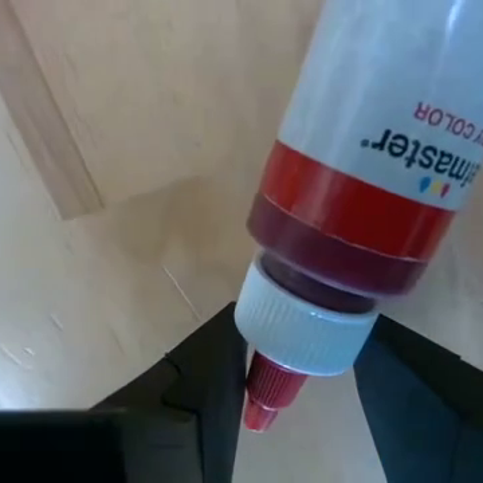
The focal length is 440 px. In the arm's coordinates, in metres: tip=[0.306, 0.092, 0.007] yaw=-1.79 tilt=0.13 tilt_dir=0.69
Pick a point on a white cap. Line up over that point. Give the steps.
White cap: at (303, 315)
Where the gripper would land: (300, 321)
Error right in the picture ≈ 0.001 m
Error up in the picture ≈ 0.015 m
Picture right, in the arm's axes = (cos(yaw), sin(yaw)) = (cos(-1.79), sin(-1.79)) = (-0.217, -0.976)
Picture up, in the arm's axes = (-sin(yaw), cos(yaw)) = (0.976, -0.217)
Move = error right × picture right + error up × picture up = 0.001 × (-0.217, -0.976) + 0.015 × (0.976, -0.217) = (0.014, -0.004) m
New position = tip + move = (0.306, 0.092) + (0.014, -0.004) = (0.320, 0.088) m
Distance to move = √(0.014² + (-0.004)²) = 0.015 m
Lined up before the move (within 0.02 m)? 0.015 < 0.02, so yes
